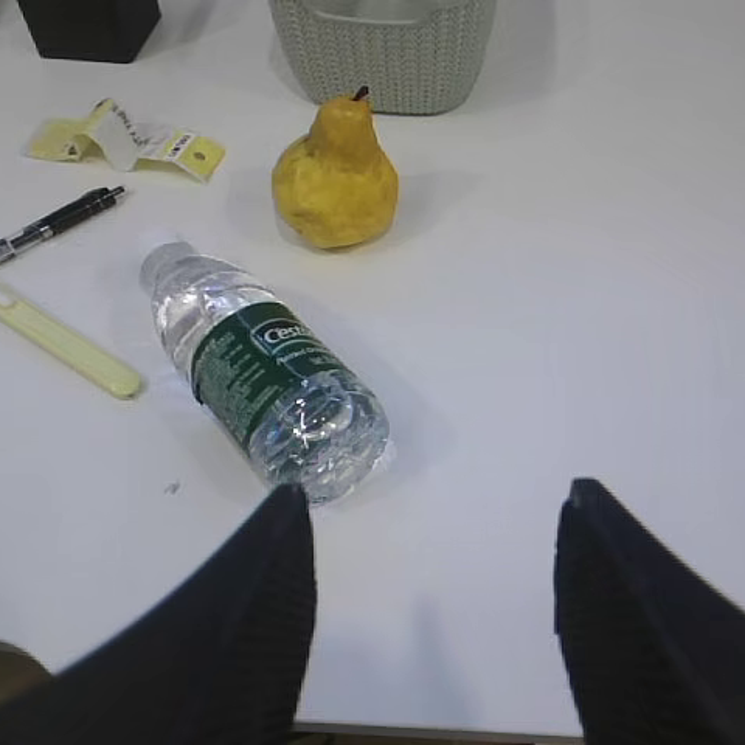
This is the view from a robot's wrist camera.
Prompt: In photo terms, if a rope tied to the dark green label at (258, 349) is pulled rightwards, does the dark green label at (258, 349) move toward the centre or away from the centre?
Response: toward the centre

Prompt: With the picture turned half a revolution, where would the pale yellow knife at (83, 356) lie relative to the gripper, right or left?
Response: right

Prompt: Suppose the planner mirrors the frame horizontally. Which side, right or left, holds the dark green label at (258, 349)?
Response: right

